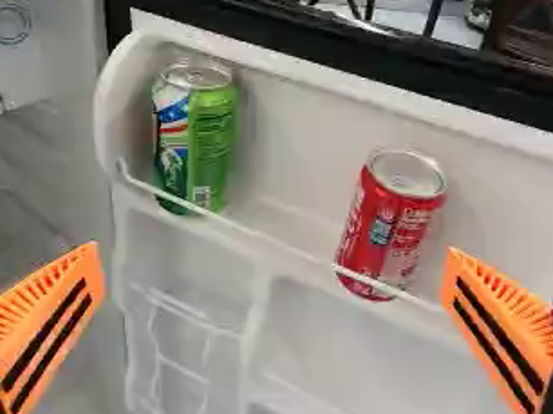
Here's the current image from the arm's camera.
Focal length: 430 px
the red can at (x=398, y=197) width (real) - 50 mm.
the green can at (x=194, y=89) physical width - 59 mm.
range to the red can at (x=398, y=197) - 265 mm.
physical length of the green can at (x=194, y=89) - 116 mm.
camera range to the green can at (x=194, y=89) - 301 mm.
